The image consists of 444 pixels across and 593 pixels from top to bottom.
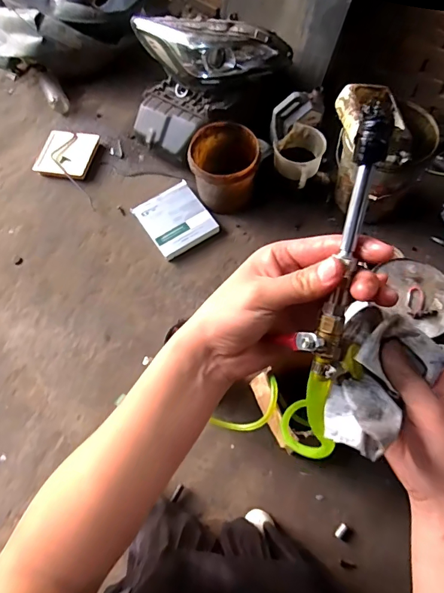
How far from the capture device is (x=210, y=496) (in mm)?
1309

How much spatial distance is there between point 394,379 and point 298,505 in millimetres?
1178

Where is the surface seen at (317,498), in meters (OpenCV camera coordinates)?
(0.295, 0.623, 1.308)

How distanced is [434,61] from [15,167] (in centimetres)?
182.4

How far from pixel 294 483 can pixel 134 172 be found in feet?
4.529

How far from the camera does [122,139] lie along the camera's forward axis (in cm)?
192.1

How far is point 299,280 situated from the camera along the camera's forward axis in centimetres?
26.6

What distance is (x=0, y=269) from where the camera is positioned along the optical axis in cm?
169.4

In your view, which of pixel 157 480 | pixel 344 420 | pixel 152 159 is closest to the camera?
pixel 344 420

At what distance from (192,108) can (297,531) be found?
1.557 metres

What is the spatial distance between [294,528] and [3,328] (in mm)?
1226

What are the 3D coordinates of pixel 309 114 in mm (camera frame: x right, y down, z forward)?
(340, -706, 1636)

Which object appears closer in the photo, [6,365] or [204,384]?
[204,384]

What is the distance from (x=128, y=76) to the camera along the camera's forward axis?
191.5 centimetres

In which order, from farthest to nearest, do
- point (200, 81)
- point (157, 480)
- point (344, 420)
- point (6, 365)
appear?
point (200, 81), point (6, 365), point (157, 480), point (344, 420)

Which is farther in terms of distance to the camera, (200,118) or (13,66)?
(13,66)

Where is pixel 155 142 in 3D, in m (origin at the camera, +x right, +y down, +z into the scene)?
(-0.276, -0.643, 1.762)

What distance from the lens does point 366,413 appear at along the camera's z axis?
0.915 ft

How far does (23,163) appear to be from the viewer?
1.916 meters

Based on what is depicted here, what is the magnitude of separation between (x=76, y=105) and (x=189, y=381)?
2.072m

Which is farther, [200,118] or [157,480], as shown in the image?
[200,118]

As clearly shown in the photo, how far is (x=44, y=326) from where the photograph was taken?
158.5 centimetres

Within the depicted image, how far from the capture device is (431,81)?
1702 millimetres
